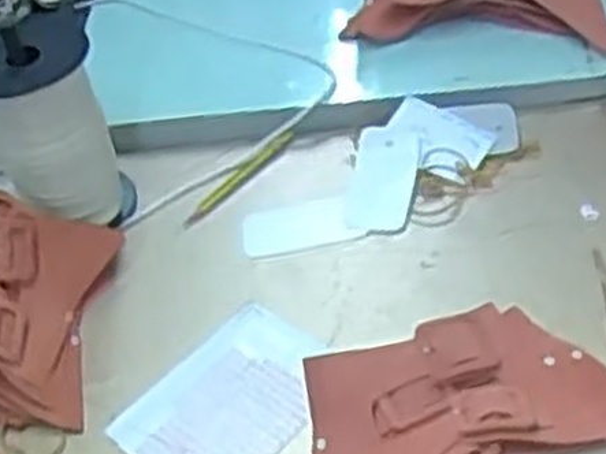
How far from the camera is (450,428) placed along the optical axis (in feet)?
2.298

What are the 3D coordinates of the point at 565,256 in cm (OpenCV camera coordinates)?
(20.0, 2.3, 81.1)

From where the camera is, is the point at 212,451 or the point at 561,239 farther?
the point at 561,239

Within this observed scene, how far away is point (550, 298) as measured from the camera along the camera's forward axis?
0.781 meters

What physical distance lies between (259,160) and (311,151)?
47mm

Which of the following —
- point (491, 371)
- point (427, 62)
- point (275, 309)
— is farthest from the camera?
point (427, 62)

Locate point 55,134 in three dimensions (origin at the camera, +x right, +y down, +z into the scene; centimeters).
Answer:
(-18.2, -6.8, 81.0)

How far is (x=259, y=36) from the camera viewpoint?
106.0cm

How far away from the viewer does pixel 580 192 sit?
863 millimetres

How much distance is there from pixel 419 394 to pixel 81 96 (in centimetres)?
32.6

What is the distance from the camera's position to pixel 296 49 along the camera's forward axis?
39.68 inches

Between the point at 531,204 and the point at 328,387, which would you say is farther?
the point at 531,204

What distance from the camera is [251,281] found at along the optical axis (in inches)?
33.57

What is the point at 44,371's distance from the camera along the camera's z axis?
79.9 cm

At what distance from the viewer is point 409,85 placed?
3.117 feet

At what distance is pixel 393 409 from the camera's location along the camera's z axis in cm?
72.8

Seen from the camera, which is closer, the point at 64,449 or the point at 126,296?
the point at 64,449

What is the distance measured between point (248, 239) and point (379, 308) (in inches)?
5.27

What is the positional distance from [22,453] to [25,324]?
0.090 m

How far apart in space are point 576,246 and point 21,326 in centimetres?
41.5

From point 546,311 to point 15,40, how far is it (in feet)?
1.430

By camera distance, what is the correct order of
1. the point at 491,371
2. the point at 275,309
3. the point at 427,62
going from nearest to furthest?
the point at 491,371, the point at 275,309, the point at 427,62

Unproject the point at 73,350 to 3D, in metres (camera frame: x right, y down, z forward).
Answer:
(-0.170, 0.092, 0.817)
